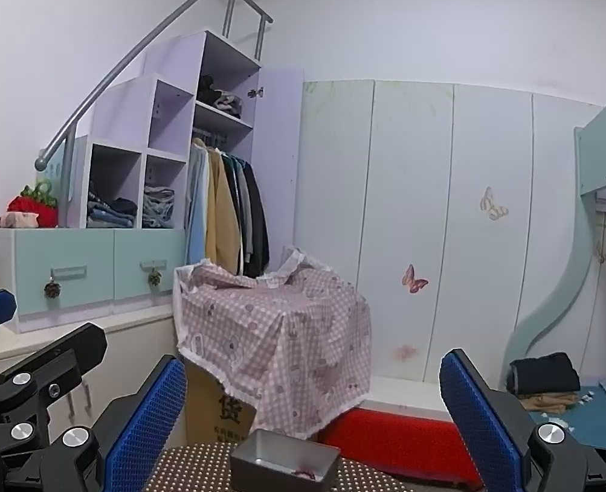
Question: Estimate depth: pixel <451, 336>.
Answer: I'd say 5 ft.

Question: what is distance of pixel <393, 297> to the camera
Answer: It's about 6 ft away.

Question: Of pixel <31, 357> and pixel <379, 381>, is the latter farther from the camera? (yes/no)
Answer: yes

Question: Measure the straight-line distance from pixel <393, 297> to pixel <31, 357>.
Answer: I get 6 ft.

